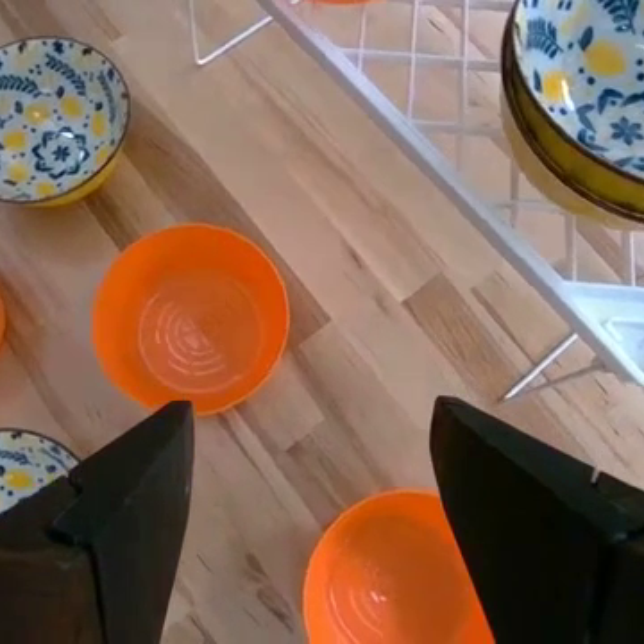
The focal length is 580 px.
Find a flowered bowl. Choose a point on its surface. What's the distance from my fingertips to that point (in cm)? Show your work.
Where the fingertips would meet: pixel (323, 423), depth ~ 10.9 cm
Flowered bowl: pixel (36, 113), depth ~ 42.1 cm
Ahead = object depth - fingertip depth = 42.1 - 10.9 = 31.2 cm
Right of the fingertips ~ -17.9 cm
Down from the fingertips ~ -17.3 cm
Distance = sqrt(ahead**2 + right**2 + down**2) = sqrt(31.2**2 + (-17.9)**2 + (-17.3)**2) = 39.9 cm
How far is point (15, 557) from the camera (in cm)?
4.5
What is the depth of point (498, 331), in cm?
39.5
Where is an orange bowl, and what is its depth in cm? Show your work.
Location: (192, 306)
Edge pixels: (95, 304), (286, 331)
Span in pixels = sqrt((286 - 95)**2 + (331 - 304)**2) = 193 px
Real span ~ 12.1 cm
Distance from the camera = focal length * real span / span in pixels = 580 * 12.1 / 193 = 36.4 cm
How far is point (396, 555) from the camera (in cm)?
35.8
